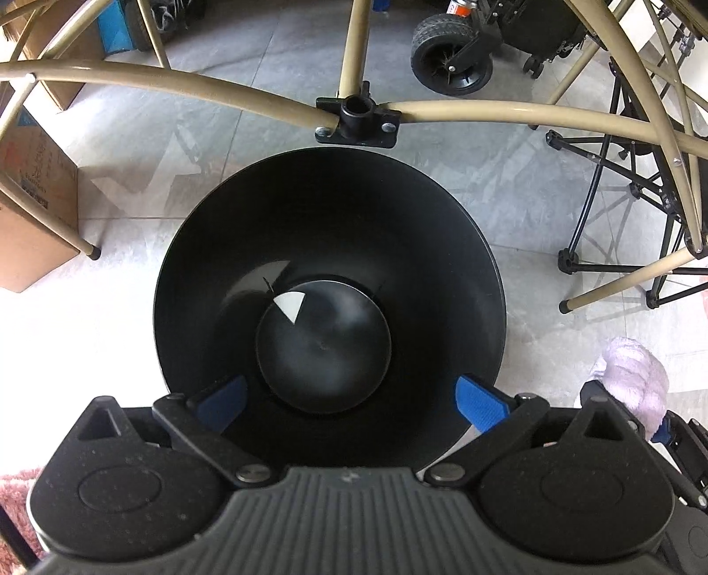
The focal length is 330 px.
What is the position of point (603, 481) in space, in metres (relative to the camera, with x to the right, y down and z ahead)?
(0.052, 0.039, 0.045)

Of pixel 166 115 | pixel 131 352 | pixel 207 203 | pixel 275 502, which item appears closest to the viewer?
pixel 275 502

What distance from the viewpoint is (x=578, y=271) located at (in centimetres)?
51.6

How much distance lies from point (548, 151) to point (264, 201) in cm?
68.2

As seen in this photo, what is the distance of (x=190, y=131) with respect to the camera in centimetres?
51.9

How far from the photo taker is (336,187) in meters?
0.249

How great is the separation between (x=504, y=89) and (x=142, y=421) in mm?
899

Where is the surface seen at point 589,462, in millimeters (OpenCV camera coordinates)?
(52, 37, 52)

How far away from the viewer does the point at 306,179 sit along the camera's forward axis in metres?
0.234

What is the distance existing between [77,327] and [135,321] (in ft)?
0.433

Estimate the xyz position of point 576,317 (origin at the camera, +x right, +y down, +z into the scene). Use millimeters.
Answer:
(416, 42, 514)

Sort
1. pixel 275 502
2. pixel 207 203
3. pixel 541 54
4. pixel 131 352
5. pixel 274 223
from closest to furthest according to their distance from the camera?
pixel 275 502, pixel 207 203, pixel 274 223, pixel 131 352, pixel 541 54

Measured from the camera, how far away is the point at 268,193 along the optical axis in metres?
0.230

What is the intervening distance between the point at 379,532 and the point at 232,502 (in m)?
0.027

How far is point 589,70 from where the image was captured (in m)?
0.768

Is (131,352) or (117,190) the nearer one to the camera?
(131,352)

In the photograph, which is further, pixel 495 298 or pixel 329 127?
pixel 495 298

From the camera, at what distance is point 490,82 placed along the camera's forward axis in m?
0.640

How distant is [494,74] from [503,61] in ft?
0.349

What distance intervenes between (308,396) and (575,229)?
0.547 meters

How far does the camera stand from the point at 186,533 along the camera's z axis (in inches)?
1.52

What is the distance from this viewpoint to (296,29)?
0.621 meters

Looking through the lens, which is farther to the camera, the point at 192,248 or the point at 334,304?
the point at 334,304
